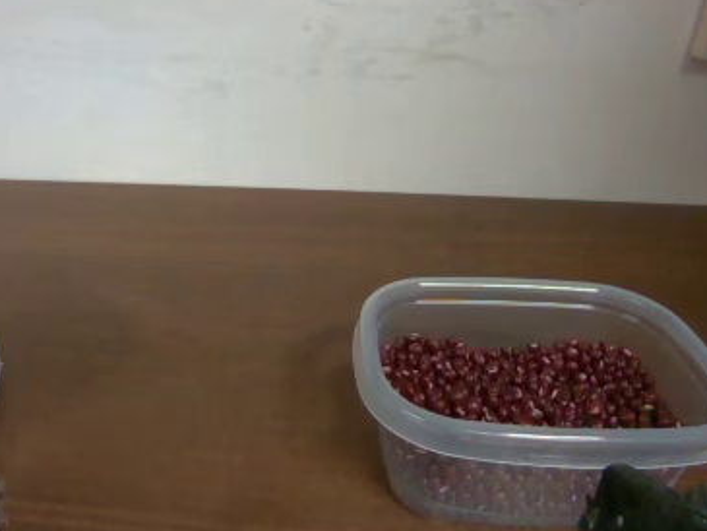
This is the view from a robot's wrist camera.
### What is the Euclidean distance between the surface at (250, 309) and the surface at (599, 363)?
Options: 0.418 m | 0.223 m | 0.783 m
0.223 m

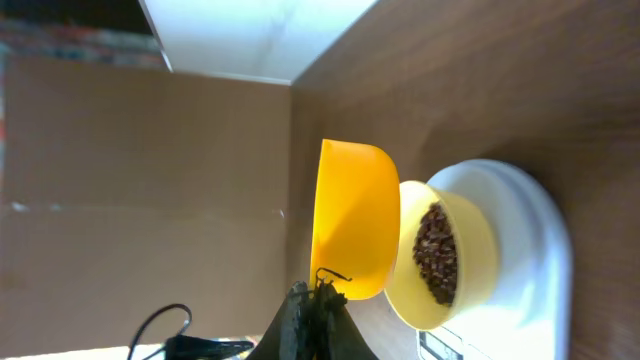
### What is the Euclidean distance between the surface at (457, 298) and the surface at (431, 283)?
Options: 0.176 m | 0.377 m | 0.083 m
0.083 m

